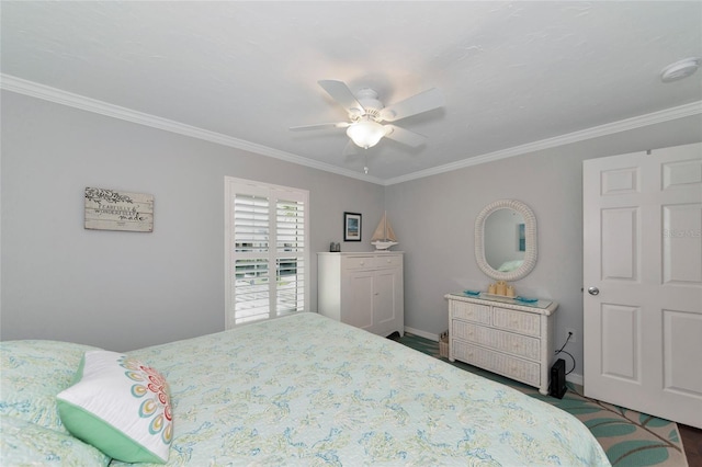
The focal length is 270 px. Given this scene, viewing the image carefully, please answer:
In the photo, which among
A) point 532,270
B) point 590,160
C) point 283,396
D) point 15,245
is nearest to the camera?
point 283,396

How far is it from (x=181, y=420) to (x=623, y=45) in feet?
9.10

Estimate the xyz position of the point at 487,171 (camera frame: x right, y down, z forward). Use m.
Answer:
(1.65, -0.75, 3.25)

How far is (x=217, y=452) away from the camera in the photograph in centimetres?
88

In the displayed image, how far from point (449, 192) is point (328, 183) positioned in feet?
5.34

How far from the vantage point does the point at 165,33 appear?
1369mm

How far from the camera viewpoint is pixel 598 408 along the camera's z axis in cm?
221

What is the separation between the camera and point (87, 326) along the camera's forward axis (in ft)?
6.61

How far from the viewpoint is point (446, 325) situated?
362cm

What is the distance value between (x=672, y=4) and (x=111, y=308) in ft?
12.5

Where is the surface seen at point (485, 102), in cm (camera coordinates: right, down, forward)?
(102, -99, 204)

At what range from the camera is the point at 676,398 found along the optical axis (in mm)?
1995

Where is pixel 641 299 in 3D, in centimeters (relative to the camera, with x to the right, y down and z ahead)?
(229, 52, 213)

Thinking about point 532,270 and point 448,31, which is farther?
point 532,270

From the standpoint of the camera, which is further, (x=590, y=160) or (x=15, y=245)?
(x=590, y=160)

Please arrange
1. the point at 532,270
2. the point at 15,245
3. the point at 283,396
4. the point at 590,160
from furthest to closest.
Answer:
1. the point at 532,270
2. the point at 590,160
3. the point at 15,245
4. the point at 283,396

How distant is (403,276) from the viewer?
4.03m

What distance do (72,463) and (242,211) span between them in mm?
2327

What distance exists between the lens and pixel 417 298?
13.0 feet

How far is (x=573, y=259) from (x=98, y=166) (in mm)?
4256

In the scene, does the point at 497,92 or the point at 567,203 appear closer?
the point at 497,92

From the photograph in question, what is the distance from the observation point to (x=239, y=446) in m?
0.91

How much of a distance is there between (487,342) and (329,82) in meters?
2.81
